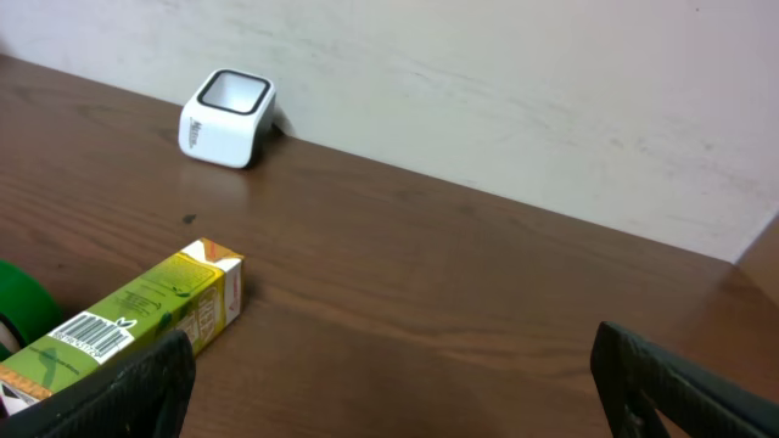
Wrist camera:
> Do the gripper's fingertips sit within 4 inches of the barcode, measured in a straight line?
No
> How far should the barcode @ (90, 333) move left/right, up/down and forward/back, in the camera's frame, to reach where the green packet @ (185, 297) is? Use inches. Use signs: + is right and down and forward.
[1.1, -0.4, 1.4]
